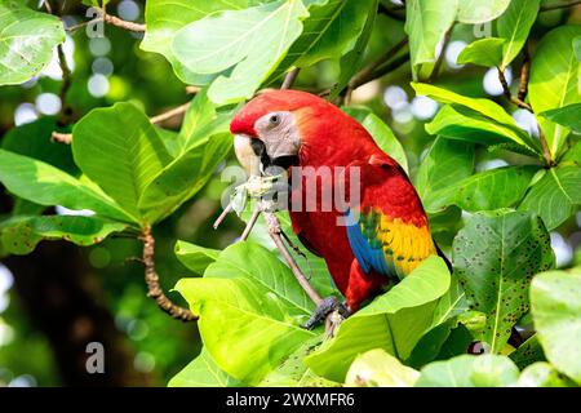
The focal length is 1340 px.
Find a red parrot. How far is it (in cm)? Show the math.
Location: (380, 191)
Edge pixels: (266, 93), (403, 276)
Size in pixels = √((403 - 266)² + (276 - 93)²) = 229 px
Real size ≈ 32.6 cm
Depth = focal length · real size / size in pixels = 1340 · 32.6 / 229 = 190.8 cm
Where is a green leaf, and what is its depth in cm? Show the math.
Location: (386, 322)
Edge pixels: (316, 373), (448, 274)
Size in pixels = √((448 - 316)² + (373 - 274)²) = 165 px
Real size ≈ 19.3 cm
Depth = focal length · real size / size in pixels = 1340 · 19.3 / 165 = 156.7 cm
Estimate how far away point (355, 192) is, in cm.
192.2
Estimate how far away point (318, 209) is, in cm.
192.8
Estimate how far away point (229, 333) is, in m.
1.64
